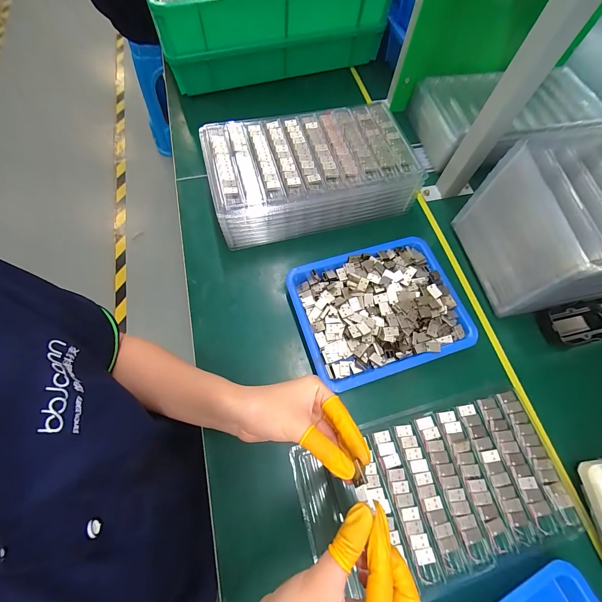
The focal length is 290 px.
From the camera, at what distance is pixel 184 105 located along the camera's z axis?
23.54 inches

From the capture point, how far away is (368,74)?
2.138ft

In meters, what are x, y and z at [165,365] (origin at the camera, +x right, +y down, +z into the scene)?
(-0.149, 0.071, 0.318)

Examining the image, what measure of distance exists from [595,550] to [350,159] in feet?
1.752

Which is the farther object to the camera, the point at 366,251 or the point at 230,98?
the point at 230,98

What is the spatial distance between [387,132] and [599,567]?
1.891 feet

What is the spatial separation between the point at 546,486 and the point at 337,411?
0.273m

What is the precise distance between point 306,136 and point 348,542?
0.483 m

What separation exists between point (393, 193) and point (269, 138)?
0.200 metres

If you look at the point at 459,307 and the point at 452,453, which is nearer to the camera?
the point at 452,453

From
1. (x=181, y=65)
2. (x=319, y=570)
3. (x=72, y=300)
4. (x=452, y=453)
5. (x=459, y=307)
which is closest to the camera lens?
(x=319, y=570)

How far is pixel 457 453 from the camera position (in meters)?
0.333

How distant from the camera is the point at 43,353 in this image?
0.217 m

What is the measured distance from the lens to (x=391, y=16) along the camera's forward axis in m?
0.563

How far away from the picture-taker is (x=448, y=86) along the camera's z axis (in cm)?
52.0

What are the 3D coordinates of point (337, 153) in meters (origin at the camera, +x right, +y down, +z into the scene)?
(0.053, -0.217, 0.423)

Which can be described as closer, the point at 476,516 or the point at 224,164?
the point at 476,516

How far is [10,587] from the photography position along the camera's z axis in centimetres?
14.2

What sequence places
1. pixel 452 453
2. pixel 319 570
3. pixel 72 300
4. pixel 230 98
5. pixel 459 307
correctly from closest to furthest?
pixel 319 570, pixel 72 300, pixel 452 453, pixel 459 307, pixel 230 98

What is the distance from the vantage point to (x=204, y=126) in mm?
426

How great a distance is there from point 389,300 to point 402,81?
0.443 m

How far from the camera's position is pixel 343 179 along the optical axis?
40.5cm

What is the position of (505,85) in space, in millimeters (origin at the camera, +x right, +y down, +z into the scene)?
(243, -255, 342)
